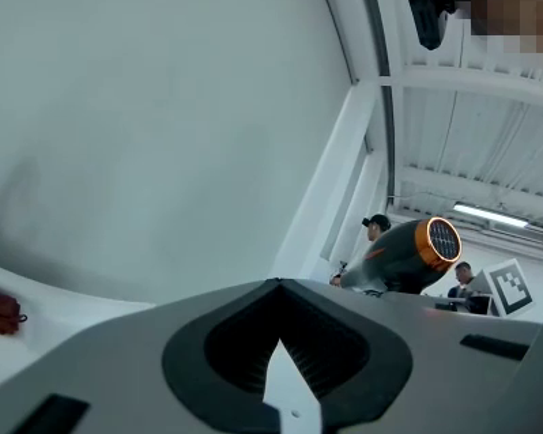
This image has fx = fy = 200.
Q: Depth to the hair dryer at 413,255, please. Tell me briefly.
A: It's 201 mm away.
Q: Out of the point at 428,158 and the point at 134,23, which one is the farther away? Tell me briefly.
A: The point at 428,158 is more distant.
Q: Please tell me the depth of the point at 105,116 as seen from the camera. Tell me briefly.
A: That's 372 mm.
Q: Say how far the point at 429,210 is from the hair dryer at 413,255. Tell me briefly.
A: Around 4568 mm, point to point.
